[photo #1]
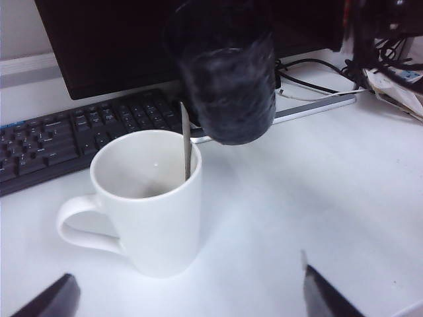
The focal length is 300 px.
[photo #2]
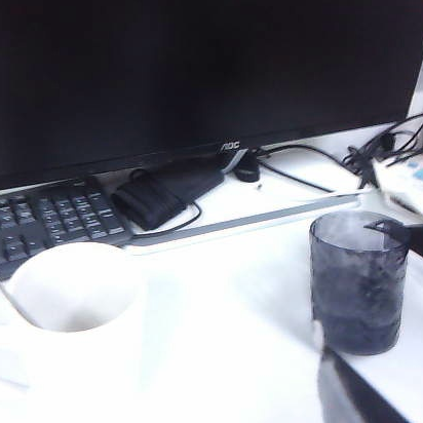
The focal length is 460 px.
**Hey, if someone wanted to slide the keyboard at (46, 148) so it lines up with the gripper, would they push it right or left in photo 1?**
right

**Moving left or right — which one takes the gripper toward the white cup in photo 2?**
left

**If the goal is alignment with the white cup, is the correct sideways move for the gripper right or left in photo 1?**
left

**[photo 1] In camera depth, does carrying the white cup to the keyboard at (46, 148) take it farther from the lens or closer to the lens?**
farther

